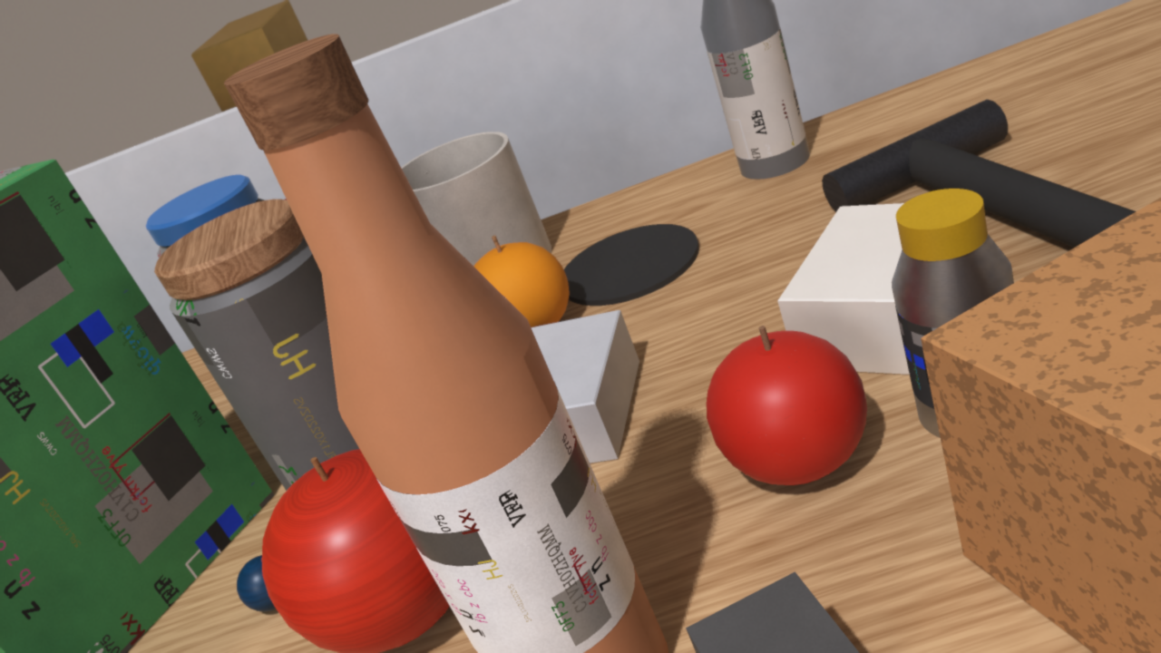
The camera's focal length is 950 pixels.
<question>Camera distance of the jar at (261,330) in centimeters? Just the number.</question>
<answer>41.2</answer>
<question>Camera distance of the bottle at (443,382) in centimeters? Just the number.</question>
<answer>24.9</answer>
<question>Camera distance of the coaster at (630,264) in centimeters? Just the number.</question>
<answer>59.6</answer>
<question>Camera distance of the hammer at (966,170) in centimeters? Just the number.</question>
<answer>51.0</answer>
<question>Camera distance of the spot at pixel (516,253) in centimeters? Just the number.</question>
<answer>54.1</answer>
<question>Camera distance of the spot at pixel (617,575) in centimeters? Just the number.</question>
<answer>30.1</answer>
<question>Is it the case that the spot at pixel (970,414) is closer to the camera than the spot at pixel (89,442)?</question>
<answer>Yes</answer>
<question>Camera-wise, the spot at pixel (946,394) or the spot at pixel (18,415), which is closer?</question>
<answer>spot at pixel (946,394)</answer>
